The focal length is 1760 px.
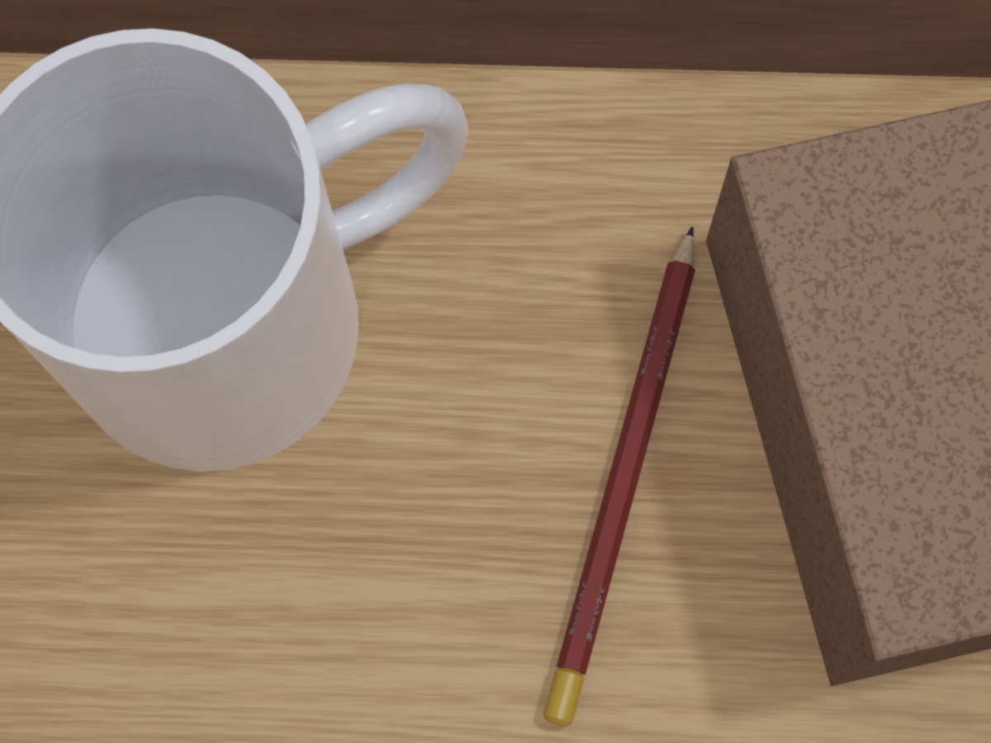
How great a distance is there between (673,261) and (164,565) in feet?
0.479

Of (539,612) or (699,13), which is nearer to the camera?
(539,612)

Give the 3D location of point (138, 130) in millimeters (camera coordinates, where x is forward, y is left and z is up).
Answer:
(405, 82, 55)

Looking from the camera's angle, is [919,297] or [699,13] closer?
[919,297]

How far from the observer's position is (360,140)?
14.72 inches

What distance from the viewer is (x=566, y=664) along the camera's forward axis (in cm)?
41.3

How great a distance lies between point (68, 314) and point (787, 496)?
181 mm

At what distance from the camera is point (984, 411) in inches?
14.84

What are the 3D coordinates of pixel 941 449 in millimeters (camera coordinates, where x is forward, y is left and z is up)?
(375, -95, -17)

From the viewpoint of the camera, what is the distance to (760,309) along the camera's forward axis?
1.313ft

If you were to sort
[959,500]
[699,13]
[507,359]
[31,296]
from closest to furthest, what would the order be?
[959,500] → [31,296] → [507,359] → [699,13]

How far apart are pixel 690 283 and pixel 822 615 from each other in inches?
3.52

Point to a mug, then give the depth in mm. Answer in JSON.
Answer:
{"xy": [193, 238], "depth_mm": 446}

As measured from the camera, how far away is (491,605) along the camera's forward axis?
42.4cm

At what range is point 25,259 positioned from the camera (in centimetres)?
39.7

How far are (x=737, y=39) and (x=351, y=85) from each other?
3.332 ft

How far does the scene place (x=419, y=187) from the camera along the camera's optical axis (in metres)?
0.419

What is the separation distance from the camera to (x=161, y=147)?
41.6 centimetres
